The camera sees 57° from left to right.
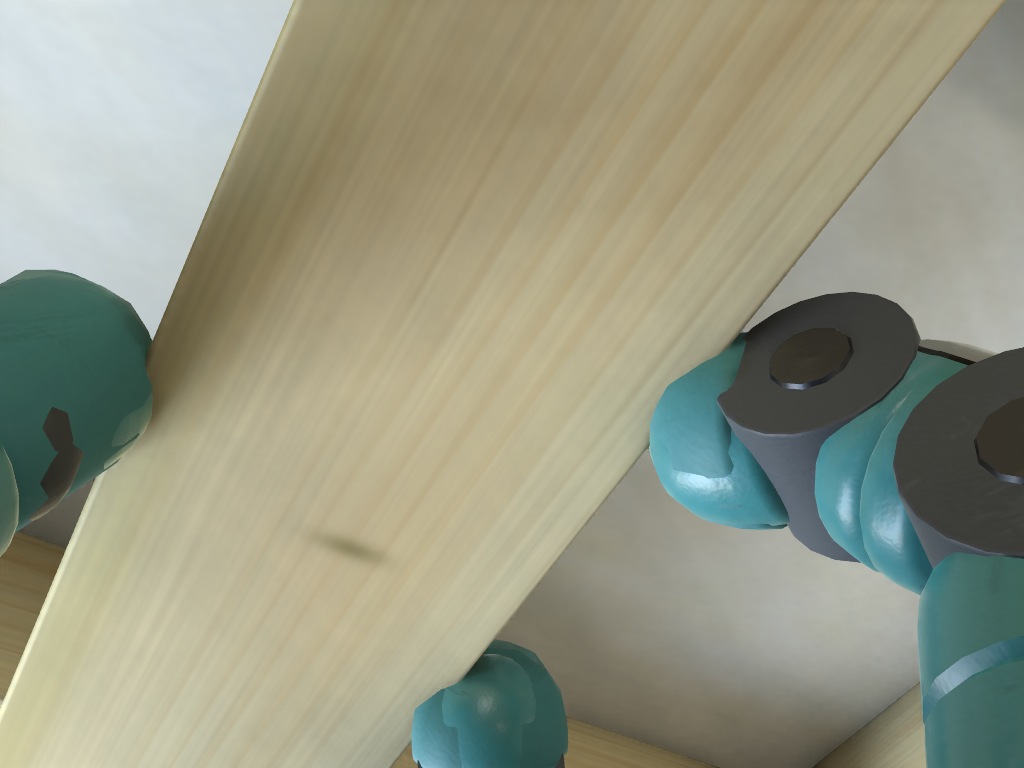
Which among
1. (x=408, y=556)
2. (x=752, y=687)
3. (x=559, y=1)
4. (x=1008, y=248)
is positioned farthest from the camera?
(x=752, y=687)

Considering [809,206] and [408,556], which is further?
[408,556]

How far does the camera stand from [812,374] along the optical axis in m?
0.10

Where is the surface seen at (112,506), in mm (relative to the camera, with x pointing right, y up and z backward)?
(-48, -15, -113)

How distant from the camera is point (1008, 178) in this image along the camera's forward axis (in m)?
0.19

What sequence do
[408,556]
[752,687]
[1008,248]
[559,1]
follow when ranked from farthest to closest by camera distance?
[752,687], [1008,248], [408,556], [559,1]

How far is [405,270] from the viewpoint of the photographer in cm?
9.7

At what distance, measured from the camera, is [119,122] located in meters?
0.18

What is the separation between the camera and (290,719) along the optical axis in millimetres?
137

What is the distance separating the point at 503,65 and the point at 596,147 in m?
0.01

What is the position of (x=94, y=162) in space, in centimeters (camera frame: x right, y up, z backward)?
(-8.0, 4.3, -18.1)

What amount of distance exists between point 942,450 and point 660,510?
6.43 inches

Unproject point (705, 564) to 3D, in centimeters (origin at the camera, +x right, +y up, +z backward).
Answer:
(5.2, -4.8, -25.2)

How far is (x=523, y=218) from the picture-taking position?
0.308 feet

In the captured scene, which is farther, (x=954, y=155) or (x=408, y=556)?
(x=954, y=155)

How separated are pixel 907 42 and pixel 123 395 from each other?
0.08m

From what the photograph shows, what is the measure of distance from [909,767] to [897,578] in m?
0.23

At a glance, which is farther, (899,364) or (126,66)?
(126,66)

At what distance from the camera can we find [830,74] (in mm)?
87

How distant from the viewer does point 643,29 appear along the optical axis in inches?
3.31

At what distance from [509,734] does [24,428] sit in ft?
0.25

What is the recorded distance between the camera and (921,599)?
0.08 metres
